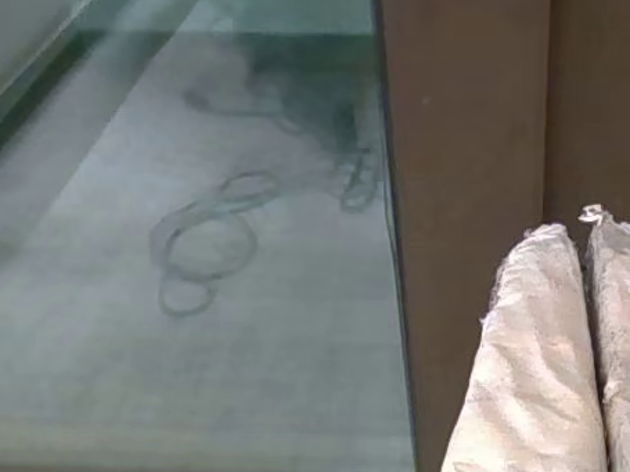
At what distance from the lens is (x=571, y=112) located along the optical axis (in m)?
0.501

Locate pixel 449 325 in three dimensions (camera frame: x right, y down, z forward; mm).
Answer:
(85, 57, 562)

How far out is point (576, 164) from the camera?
0.523m

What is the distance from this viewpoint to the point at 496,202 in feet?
1.631

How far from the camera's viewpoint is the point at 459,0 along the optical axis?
0.425m

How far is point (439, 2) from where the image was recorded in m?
0.426

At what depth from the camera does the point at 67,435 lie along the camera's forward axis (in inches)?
50.68

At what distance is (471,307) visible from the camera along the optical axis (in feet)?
1.798

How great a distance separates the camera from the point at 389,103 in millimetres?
466

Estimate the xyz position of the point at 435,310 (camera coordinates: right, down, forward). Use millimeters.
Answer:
(76, 46, 557)

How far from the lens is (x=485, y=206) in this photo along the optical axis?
500 millimetres

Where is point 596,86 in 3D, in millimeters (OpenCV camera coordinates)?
(157, -84, 490)
